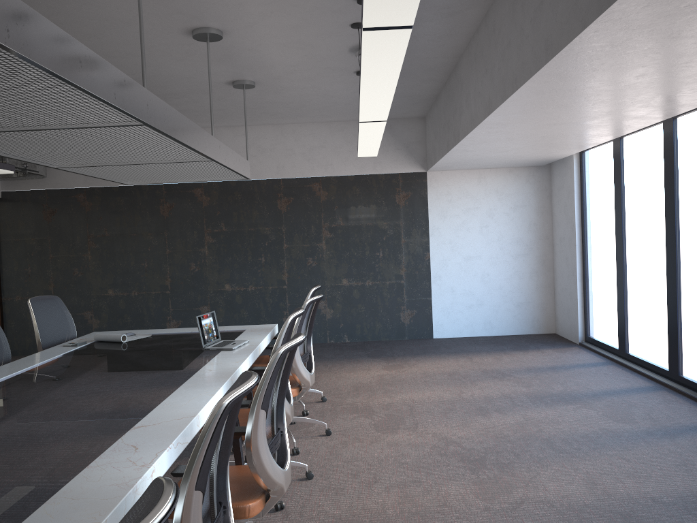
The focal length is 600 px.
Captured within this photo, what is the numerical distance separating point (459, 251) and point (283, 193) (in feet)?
9.22

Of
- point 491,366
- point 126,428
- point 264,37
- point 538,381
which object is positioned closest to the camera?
point 126,428

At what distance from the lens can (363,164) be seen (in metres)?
9.14

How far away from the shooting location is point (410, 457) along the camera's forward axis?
14.3 ft

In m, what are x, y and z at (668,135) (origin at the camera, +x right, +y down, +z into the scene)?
(3.09, -1.22, 5.83)

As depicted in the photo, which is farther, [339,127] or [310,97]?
[339,127]

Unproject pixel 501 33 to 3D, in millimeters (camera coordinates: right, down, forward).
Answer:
(1114, -1652, 4380)

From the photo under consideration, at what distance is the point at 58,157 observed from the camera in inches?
182

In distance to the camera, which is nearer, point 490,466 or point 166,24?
point 490,466

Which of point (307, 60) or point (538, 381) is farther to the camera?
point (538, 381)

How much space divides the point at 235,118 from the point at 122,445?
6.60 meters

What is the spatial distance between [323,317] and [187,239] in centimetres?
240

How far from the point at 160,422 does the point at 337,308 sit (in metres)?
6.34

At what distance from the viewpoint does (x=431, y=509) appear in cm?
353

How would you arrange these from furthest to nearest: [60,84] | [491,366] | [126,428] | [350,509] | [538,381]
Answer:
[491,366]
[538,381]
[350,509]
[126,428]
[60,84]

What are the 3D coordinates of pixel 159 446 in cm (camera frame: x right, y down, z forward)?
(-81, 79, 259)

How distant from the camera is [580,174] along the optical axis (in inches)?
319

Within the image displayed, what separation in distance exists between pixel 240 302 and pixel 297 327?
4843 mm

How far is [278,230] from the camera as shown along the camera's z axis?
9.20 metres

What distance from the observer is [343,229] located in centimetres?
918

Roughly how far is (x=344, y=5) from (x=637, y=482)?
386 centimetres

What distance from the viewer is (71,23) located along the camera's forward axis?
183 inches

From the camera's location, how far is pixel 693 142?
17.8 feet
